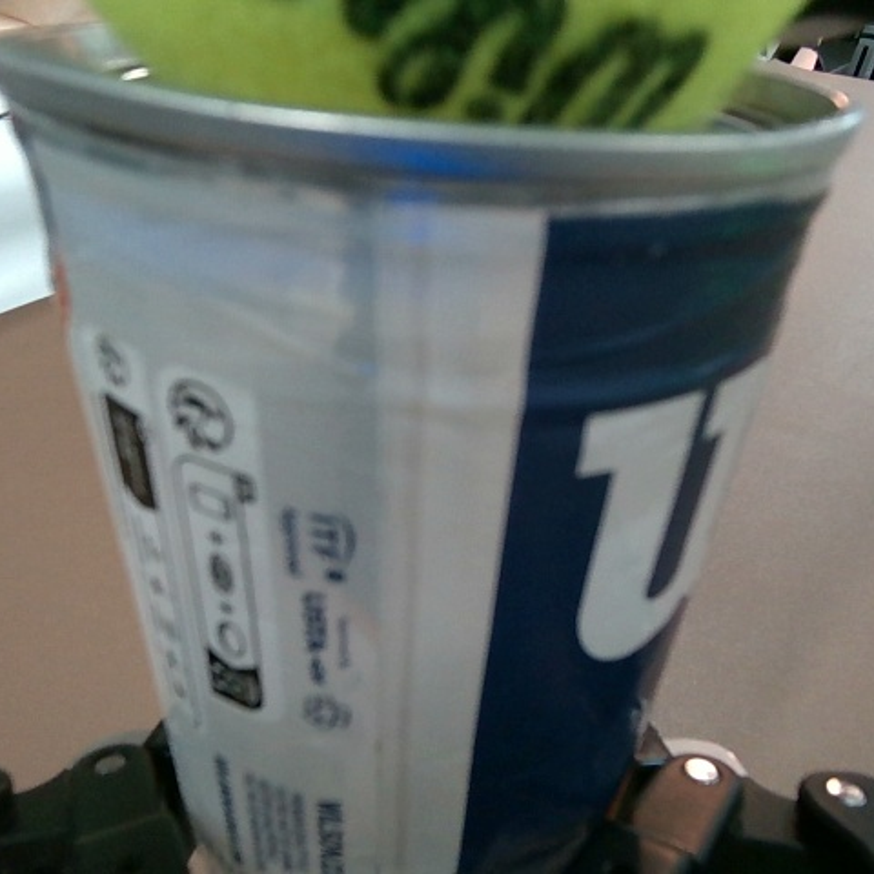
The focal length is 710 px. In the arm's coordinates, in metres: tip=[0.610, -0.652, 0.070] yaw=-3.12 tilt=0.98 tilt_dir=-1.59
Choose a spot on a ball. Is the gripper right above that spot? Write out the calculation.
Ball: pixel (452, 51)
Where the gripper would land: (413, 841)
Offset right in the picture: about 0.003 m
Offset up in the picture: about -0.028 m, after correcting for the viewing angle (in raw pixels, the point is above the landing spot)
Picture right, in the arm's axes = (cos(yaw), sin(yaw)) = (cos(-3.12), sin(-3.12)) = (-1.000, -0.022)
Picture up, in the arm's axes = (-sin(yaw), cos(yaw)) = (0.022, -1.000)
Move = offset right * picture right + offset up * picture up = 0.003 * (-1.000, -0.022) + (-0.028) * (0.022, -1.000) = (-0.004, 0.028) m
New position = tip + move = (0.610, -0.652) + (-0.004, 0.028) = (0.606, -0.624) m
Length of the move = sqrt((-0.004)^2 + 0.028^2) = 0.028 m
Lined up (within 0.02 m)? 0.028 >= 0.02, so no
